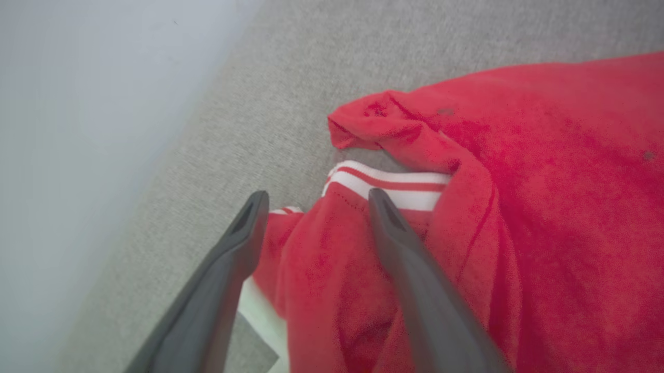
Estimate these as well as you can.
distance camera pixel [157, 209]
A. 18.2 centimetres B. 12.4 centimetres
A. 18.2 centimetres
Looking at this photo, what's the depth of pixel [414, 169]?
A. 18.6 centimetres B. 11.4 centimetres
B. 11.4 centimetres
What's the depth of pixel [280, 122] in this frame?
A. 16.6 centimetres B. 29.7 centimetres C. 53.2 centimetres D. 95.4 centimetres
A. 16.6 centimetres
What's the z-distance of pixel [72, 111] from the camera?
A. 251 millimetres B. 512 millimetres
A. 251 millimetres
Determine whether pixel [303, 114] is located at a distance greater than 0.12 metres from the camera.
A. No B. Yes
B. Yes
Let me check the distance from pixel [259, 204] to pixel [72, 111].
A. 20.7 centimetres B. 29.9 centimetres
B. 29.9 centimetres
